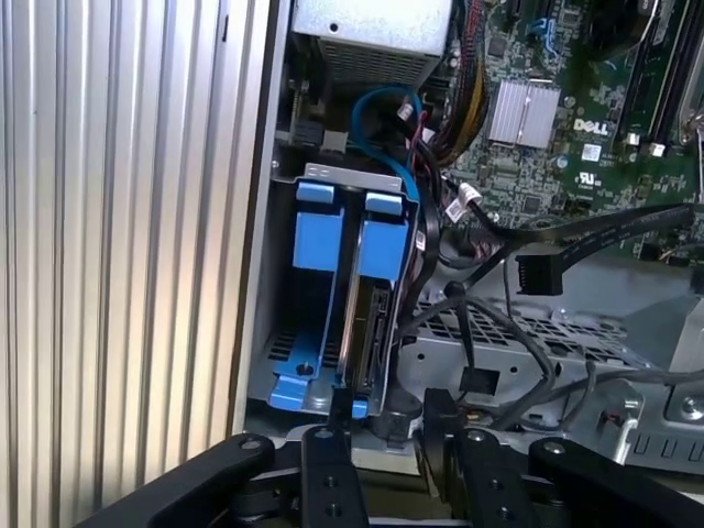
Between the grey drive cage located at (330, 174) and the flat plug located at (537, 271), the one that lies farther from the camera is the grey drive cage.
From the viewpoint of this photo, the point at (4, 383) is 0.383 m away.
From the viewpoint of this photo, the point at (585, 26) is 0.303 m away.
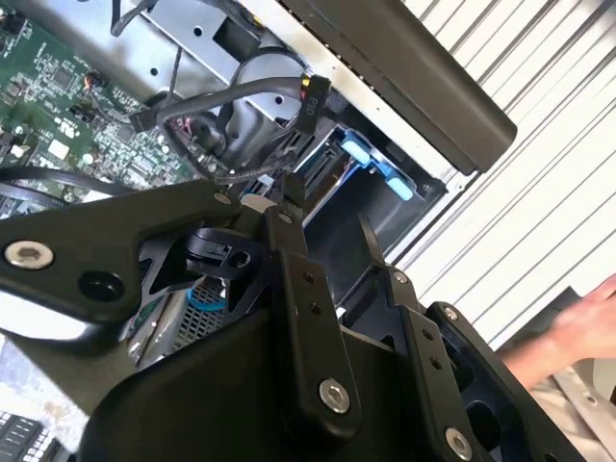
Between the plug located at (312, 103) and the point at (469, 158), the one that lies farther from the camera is the point at (469, 158).
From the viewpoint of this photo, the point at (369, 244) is 0.131 m away.
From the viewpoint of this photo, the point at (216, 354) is 0.069 m away.
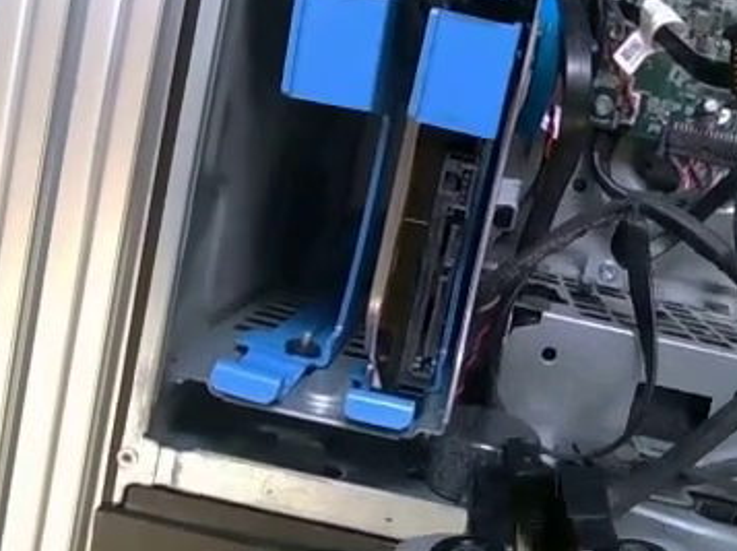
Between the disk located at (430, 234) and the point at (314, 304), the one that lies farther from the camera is the point at (314, 304).
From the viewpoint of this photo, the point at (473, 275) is 0.197 m away.
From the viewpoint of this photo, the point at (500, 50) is 0.180 m away.
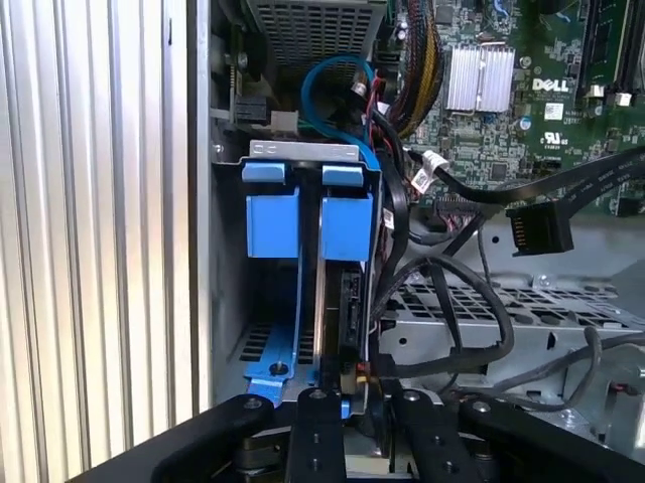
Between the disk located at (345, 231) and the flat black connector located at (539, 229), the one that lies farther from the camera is the disk.
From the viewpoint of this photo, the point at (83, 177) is 0.311 m away.
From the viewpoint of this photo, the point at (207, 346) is 0.162 m away.
